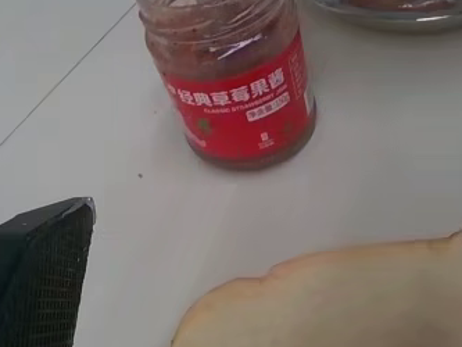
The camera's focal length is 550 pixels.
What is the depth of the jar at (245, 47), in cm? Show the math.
True span ~ 5.2 cm
Endpoints: (160, 74), (299, 31)
Apparent span = sqrt((299 - 160)**2 + (74 - 31)**2) = 145 px
Depth = focal length * true span / apparent span = 550 * 5.2 / 145 = 19.7 cm
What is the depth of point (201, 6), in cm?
17.3
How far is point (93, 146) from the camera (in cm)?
26.1
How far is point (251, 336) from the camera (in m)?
0.164
